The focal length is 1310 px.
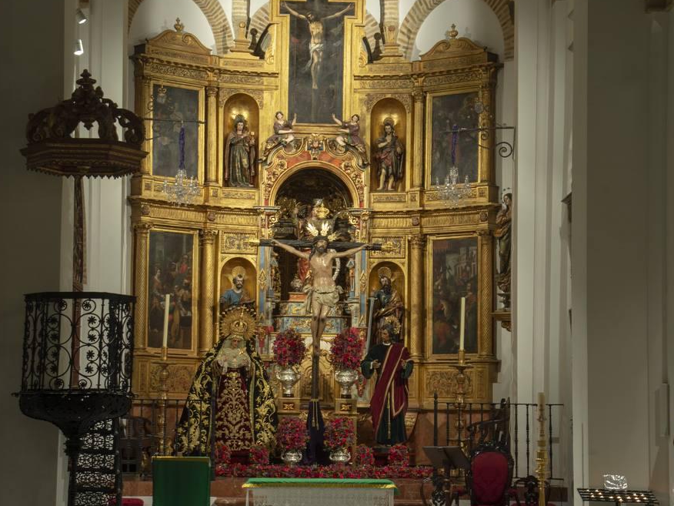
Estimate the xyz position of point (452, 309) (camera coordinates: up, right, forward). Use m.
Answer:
(-0.88, 1.80, 20.31)

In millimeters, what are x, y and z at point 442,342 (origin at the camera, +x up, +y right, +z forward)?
(-1388, 1632, 20312)

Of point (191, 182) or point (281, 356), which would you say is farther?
point (191, 182)

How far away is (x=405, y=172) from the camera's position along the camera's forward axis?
2105cm

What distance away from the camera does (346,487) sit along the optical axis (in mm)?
12676

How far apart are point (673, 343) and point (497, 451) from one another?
11.1 feet

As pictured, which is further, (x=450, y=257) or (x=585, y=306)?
(x=450, y=257)

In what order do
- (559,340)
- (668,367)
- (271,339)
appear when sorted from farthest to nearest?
(271,339)
(559,340)
(668,367)

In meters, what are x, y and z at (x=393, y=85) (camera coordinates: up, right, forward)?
(2.69, 0.91, 21.11)

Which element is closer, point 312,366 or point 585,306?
point 585,306

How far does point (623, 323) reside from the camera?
10.8 m

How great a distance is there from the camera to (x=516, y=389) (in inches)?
679

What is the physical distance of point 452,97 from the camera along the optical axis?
20.8m

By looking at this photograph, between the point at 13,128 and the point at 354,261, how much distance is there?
423 inches

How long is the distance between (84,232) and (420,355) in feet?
27.7

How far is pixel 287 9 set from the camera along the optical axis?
2122 cm

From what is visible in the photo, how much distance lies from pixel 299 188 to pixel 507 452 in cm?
831

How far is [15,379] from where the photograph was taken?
33.5ft

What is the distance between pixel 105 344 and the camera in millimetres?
9752

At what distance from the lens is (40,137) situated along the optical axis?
9991mm

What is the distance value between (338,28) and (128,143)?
11.4m

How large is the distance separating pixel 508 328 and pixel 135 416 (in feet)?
17.7

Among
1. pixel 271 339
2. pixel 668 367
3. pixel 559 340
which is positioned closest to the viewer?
pixel 668 367
